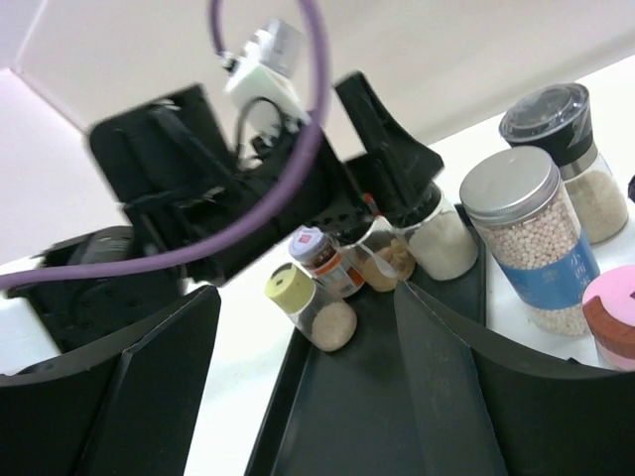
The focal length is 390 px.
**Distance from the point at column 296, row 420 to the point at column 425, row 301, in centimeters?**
36.0 cm

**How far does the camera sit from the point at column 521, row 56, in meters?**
0.521 m

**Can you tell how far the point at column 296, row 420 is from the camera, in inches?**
16.7 in

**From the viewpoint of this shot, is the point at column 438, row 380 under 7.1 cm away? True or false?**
False

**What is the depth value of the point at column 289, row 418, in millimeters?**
431 mm

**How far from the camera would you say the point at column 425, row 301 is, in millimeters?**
117 mm

